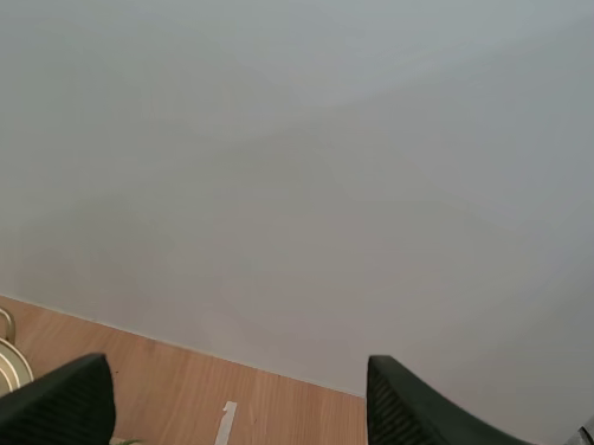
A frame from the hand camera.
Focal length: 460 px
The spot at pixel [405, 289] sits 47.0 cm from the camera.
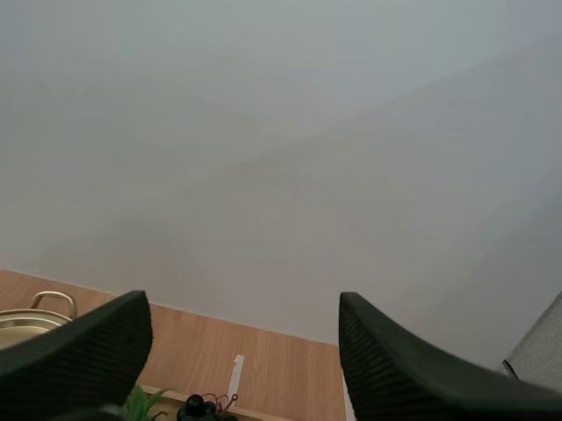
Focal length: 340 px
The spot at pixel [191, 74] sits 36.7 cm from the camera.
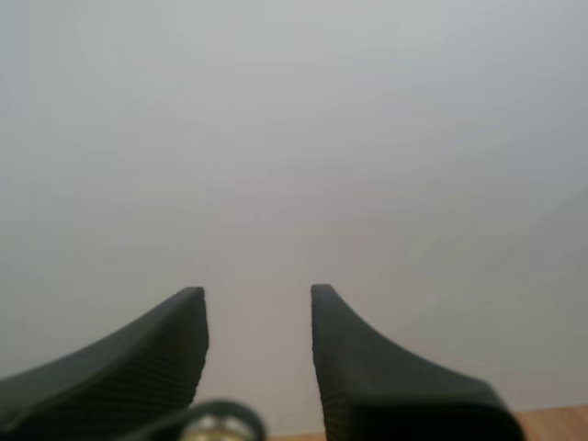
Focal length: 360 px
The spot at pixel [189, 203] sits 42.9 cm from the camera.
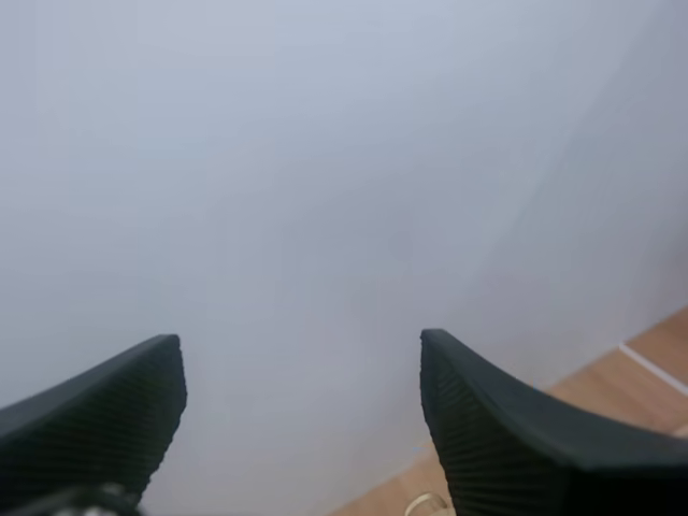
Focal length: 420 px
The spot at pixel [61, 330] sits 35.5 cm from the camera.
